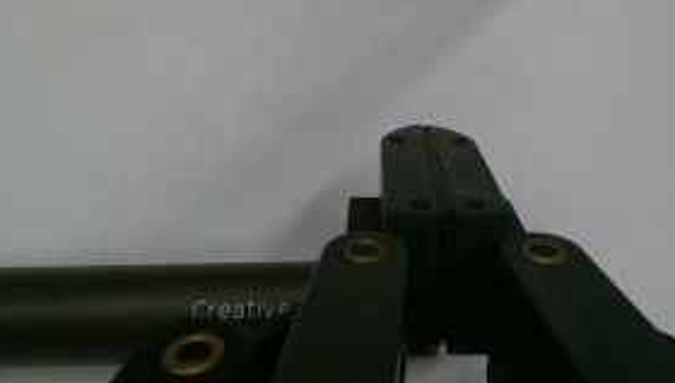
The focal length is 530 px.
straight-line distance the surface at (18, 246) to the dark handle at (95, 299): 42 millimetres
straight-line distance the surface at (398, 109) to the surface at (391, 167): 48 millimetres
straight-line distance the surface at (227, 174) to the surface at (536, 222): 75 millimetres
